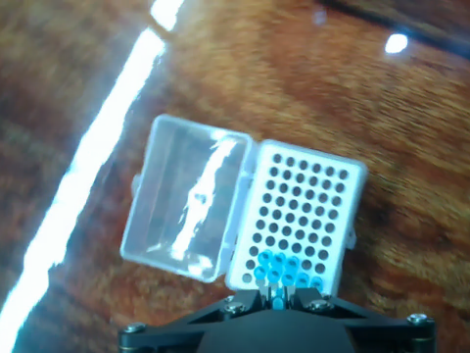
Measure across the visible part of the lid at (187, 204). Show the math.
Physical span ≈ 13.5 cm
Endpoints: (171, 270), (208, 126)
Span in the image = √((208 − 171)² + (270 − 126)²) = 149 px
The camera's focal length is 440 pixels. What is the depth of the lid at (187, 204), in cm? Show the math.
Distance from the camera = focal length × physical span / span in the image = 440 × 13.5 / 149 = 39.9 cm
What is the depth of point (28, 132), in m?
0.417
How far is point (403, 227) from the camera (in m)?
0.389
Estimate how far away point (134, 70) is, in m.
0.412
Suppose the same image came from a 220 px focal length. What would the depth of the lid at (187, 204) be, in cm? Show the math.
Distance from the camera = focal length × physical span / span in the image = 220 × 13.5 / 149 = 19.9 cm
